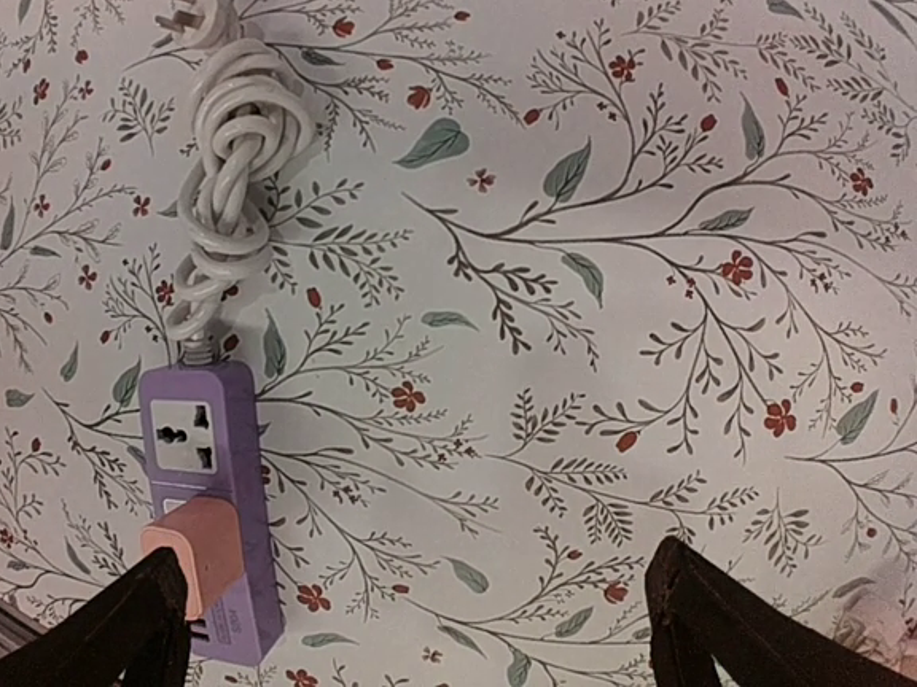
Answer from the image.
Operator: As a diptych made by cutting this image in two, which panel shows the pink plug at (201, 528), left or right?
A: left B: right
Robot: A
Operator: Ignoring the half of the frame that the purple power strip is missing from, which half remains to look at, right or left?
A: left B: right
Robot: A
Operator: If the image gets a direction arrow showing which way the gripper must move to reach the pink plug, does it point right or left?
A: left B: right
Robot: A
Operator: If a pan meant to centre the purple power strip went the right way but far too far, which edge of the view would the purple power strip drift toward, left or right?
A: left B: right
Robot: B
